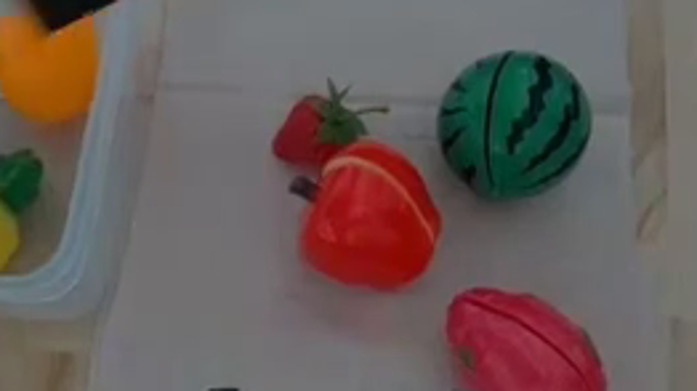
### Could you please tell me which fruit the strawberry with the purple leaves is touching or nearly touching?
Its leaves are green; the red fruit with a dark stem.

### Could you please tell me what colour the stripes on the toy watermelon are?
Black

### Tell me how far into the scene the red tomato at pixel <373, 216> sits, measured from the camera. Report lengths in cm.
34.8

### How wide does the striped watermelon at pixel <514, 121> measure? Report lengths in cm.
6.0

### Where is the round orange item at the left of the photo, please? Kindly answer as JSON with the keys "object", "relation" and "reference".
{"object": "round orange item", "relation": "in", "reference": "clear plastic container"}

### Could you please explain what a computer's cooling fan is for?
It moves air through the computer to carry heat away and keep its parts from overheating.

